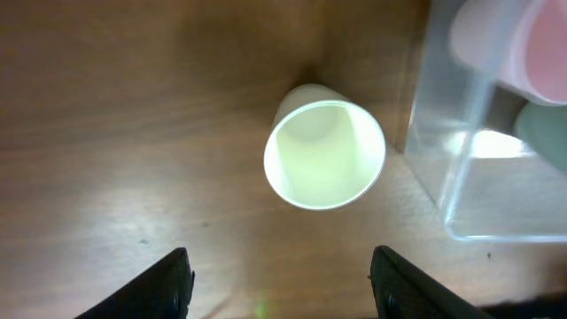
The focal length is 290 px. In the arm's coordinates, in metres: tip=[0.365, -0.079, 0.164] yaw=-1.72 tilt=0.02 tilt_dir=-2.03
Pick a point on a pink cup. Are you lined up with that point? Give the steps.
Pink cup: at (532, 73)
Spot straight below the gripper: (280, 109)
Offset right in the image ≈ 0.135 m
Offset up in the image ≈ 0.048 m
Image right, in the arm's axes = (cos(yaw), sin(yaw)) = (cos(-1.72), sin(-1.72)) = (-0.149, -0.989)
Image up, in the arm's axes = (-sin(yaw), cos(yaw)) = (0.989, -0.149)
Move = offset right × image right + offset up × image up = 0.135 × (-0.149, -0.989) + 0.048 × (0.989, -0.149) = (0.027, -0.141) m
Goal = tip + move = (0.365, -0.079) + (0.027, -0.141) = (0.392, -0.220) m
Length of the move = √(0.027² + (-0.141)²) = 0.144 m
Lined up (within 0.02 m)? 0.144 ≥ 0.02, so no
